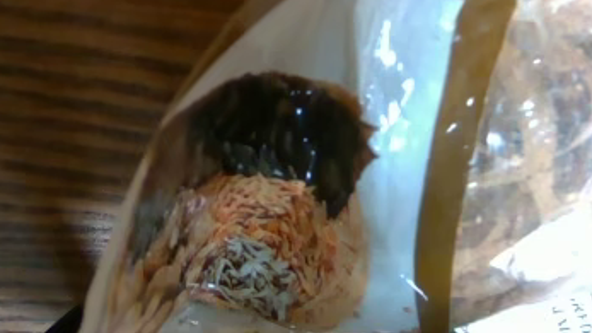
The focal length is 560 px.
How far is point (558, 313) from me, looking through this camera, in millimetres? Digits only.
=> 114
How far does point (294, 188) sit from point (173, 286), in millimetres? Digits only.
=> 22
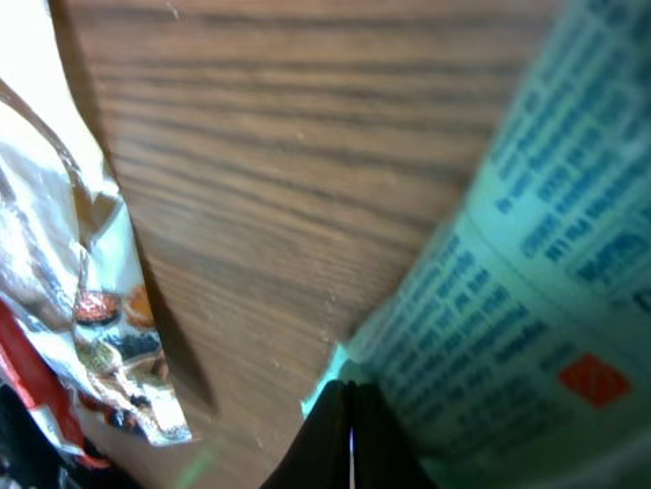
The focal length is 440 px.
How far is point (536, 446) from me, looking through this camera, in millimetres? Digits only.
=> 75
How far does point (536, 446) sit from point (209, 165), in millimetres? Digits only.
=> 86
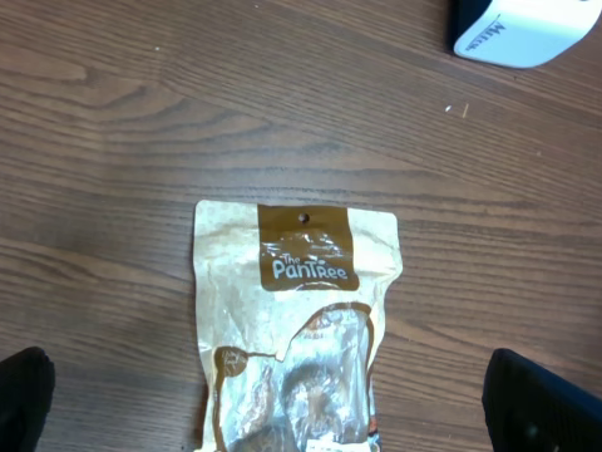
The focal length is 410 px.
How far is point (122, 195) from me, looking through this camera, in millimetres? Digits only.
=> 266
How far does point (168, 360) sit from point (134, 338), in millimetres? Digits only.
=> 28
